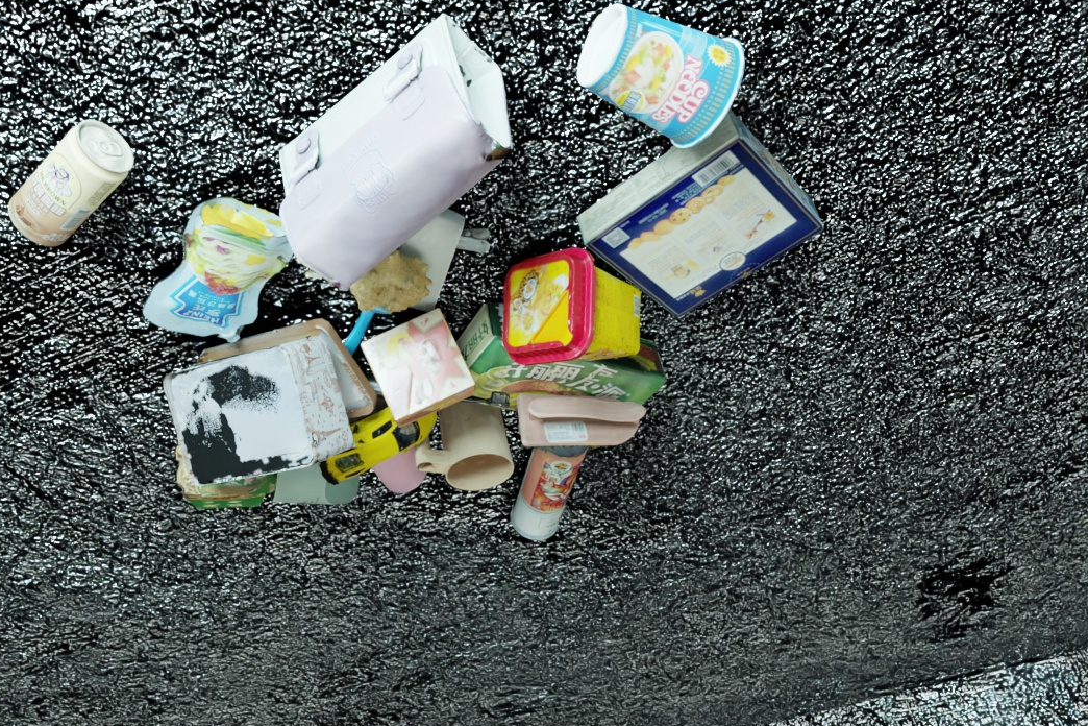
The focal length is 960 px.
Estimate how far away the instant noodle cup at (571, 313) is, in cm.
101.2
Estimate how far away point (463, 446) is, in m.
1.140
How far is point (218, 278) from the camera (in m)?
0.951
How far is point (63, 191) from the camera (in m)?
0.814
